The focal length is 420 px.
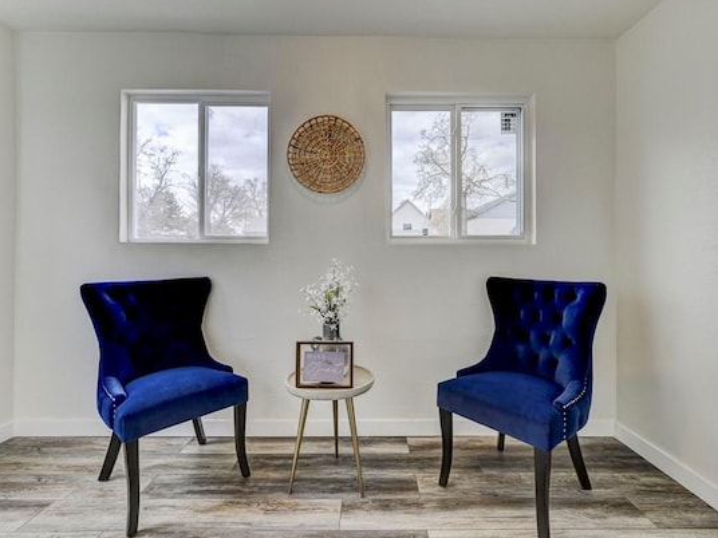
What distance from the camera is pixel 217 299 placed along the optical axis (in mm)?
2678

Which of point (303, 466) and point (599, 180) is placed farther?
point (599, 180)

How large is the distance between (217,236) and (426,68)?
5.71 feet

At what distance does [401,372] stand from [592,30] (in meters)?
2.45

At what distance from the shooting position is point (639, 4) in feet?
7.58

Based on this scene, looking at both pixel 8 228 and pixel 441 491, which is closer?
pixel 441 491

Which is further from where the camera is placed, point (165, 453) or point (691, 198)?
point (165, 453)

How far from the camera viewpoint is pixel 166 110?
9.10 ft

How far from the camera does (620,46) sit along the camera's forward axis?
263cm

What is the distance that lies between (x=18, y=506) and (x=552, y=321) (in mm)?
2753

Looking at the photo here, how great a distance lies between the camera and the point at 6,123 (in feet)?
8.50

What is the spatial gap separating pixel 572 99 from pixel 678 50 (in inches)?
23.4

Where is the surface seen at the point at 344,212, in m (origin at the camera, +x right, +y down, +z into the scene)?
(-0.09, -0.36, 2.68)

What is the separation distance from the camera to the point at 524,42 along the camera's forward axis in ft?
8.78

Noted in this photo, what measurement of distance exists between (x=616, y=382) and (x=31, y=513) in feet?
10.7

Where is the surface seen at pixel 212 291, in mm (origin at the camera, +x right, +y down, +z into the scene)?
(-937, 142, 2678)

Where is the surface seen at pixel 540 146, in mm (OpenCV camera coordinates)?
(1171, -790, 2688)

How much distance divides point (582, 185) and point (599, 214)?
0.72 ft

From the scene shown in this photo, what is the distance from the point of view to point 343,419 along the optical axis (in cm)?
267

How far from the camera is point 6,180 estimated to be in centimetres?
259

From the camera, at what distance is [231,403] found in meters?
2.13
